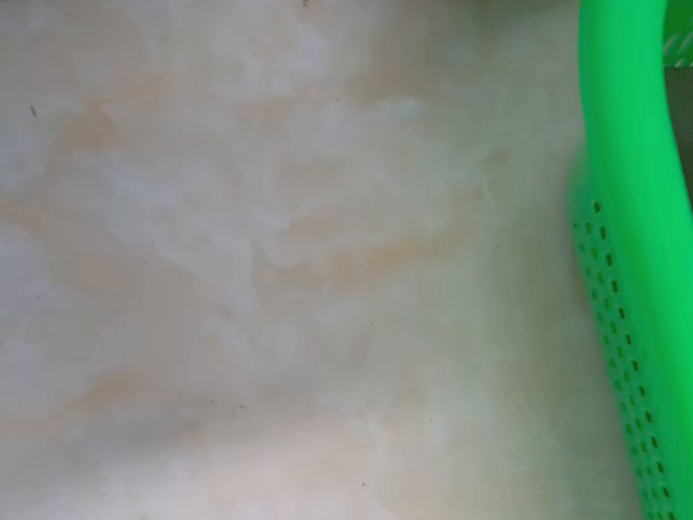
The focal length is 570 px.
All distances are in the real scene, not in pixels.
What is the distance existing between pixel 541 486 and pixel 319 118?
13.6 cm

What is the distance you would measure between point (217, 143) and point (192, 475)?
0.309ft

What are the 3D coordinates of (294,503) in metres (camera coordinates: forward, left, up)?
(0.175, 0.016, -0.072)

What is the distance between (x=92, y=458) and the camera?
0.174m

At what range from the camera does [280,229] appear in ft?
0.619

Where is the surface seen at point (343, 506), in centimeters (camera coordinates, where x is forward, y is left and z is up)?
(17.6, 0.1, -7.4)

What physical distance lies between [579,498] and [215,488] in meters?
0.122

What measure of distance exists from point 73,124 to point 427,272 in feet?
0.360

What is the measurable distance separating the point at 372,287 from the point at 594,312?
76 millimetres

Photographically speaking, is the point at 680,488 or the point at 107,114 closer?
the point at 680,488

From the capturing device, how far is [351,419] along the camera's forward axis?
0.181 metres

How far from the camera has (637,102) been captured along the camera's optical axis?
10.6cm

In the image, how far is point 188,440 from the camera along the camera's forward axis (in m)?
0.176

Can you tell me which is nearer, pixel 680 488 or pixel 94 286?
pixel 680 488

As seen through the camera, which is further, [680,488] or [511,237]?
[511,237]

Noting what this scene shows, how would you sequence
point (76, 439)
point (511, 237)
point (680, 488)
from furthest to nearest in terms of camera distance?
point (511, 237) → point (76, 439) → point (680, 488)

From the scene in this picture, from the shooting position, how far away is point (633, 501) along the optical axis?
18.3 cm

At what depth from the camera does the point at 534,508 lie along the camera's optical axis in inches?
7.08

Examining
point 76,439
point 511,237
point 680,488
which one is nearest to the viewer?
point 680,488

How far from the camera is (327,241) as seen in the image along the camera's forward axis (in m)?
0.189

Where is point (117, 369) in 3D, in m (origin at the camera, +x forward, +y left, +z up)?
(0.178, 0.066, -0.032)

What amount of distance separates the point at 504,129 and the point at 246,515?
14.6 centimetres

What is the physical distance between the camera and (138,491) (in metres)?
0.173
